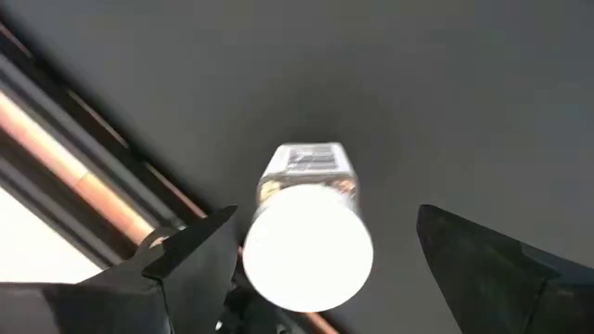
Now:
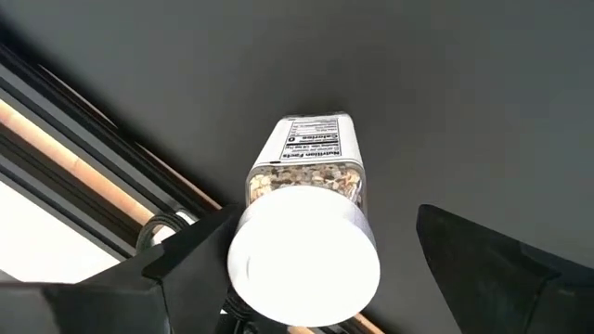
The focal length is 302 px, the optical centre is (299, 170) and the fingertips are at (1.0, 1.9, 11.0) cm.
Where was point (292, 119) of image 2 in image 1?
[291, 145]
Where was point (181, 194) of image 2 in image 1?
[182, 210]
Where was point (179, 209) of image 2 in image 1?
[179, 225]
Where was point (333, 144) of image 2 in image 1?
[330, 162]
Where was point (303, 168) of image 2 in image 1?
[307, 177]
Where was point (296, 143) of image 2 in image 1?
[297, 161]
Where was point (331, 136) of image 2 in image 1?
[327, 157]
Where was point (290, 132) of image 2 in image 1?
[291, 154]
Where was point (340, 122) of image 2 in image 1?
[333, 147]
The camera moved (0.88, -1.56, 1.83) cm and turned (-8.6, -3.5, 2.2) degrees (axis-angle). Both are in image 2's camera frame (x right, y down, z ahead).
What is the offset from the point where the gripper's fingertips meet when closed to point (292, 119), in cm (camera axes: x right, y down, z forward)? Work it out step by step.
Same point in image 1: (291, 145)
Lens distortion: small
Without the rotation = (291, 145) rotated by (8.6, 3.5, -2.2) degrees = (308, 98)
Parallax in y = 98 - 119 = -21 px
Pixels from centre = 98 - 170 = -72 px
Depth = (focal length × move down - pixels from centre × move ahead) / parallax = (302 × (-1.56) - (-72) × 1.83) / (-21) = (-471.12 - (-131.76)) / (-21) = -339.36 / (-21) = 16.2 cm
Right of the camera = (x - centre x) × depth / focal length = (292 - 299) × 16.2 / 302 = -0.4 cm
Down from the camera = (y - centre y) × depth / focal length = (119 - 170) × 16.2 / 302 = -2.7 cm
Offset = (right, down, depth) - fingertips = (-0.4, -2.7, 16.2) - (1.0, 1.9, 11.0) = (-1.4, -4.6, 5.2) cm
Would closing now pinch that exact spot? no
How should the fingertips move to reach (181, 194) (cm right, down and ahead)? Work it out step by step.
Same point in image 1: (182, 210)
Lens distortion: small
Without the rotation = (182, 210) rotated by (8.6, 3.5, -2.2) degrees = (204, 168)
Parallax in y = 168 - 194 = -26 px
Pixels from centre = 168 - 170 = -2 px
Depth = (focal length × move down - pixels from centre × move ahead) / parallax = (302 × (-1.56) - (-2) × 1.83) / (-26) = (-471.12 - (-3.66)) / (-26) = -467.46 / (-26) = 18.0 cm
Right of the camera = (x - centre x) × depth / focal length = (181 - 299) × 18.0 / 302 = -7.0 cm
Down from the camera = (y - centre y) × depth / focal length = (194 - 170) × 18.0 / 302 = 1.4 cm
Offset = (right, down, depth) - fingertips = (-7.0, 1.4, 18.0) - (1.0, 1.9, 11.0) = (-8.0, -0.5, 7.0) cm
Would closing now pinch that exact spot? no
